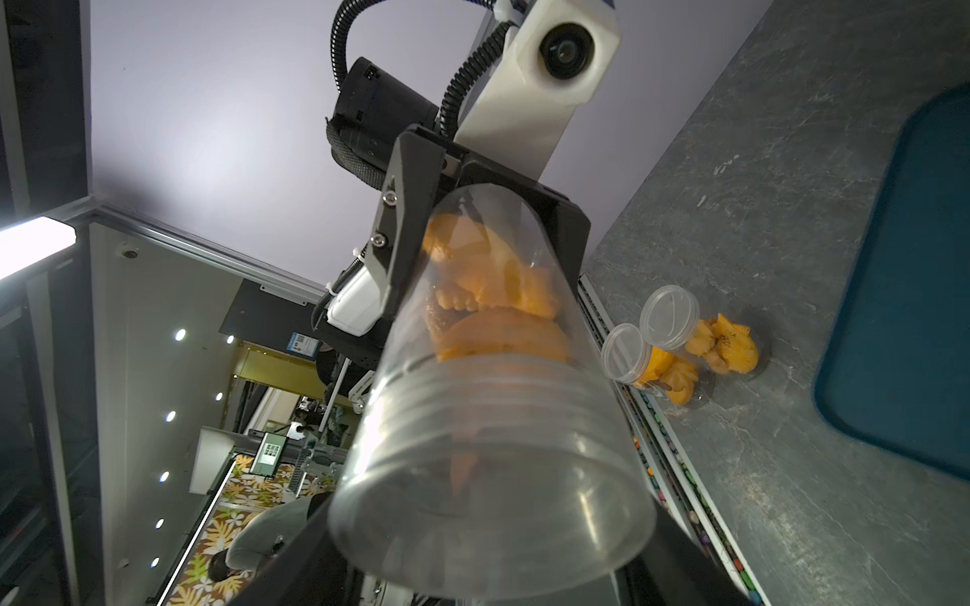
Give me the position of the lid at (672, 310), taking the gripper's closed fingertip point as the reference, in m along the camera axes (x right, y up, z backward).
(0.190, 0.036, -0.255)
